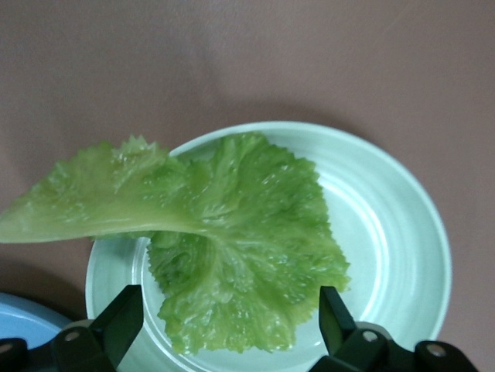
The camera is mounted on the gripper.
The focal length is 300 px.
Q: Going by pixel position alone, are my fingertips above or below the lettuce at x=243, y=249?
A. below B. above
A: A
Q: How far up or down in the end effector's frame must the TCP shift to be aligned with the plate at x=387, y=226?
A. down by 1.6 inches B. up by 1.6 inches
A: B
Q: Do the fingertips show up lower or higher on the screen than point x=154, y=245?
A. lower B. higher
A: A
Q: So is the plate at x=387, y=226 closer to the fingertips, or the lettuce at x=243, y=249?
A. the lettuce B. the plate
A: A
